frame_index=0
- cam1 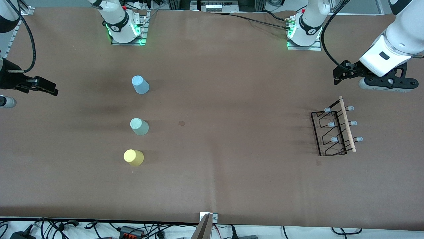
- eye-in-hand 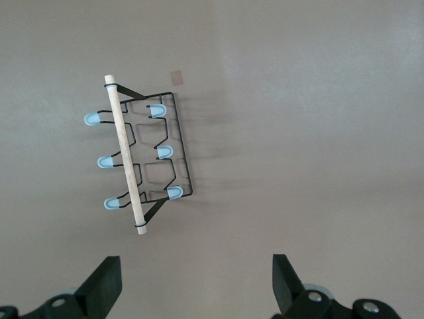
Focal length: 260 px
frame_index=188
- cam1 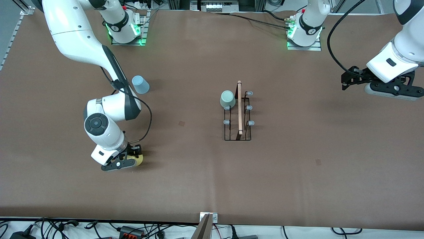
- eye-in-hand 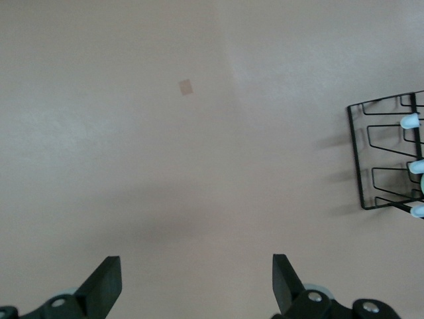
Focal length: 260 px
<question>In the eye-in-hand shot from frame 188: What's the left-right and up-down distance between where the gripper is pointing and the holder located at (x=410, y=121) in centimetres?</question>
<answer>The move is 30.6 cm to the right and 10.4 cm up.</answer>
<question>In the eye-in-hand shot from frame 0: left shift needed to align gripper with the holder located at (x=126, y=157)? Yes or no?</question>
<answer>Yes</answer>
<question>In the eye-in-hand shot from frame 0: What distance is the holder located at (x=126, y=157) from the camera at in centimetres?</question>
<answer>39.9 cm, roughly.</answer>
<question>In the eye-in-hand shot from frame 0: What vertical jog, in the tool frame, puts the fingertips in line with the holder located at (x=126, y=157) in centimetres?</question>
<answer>Approximately 4.9 cm up.</answer>
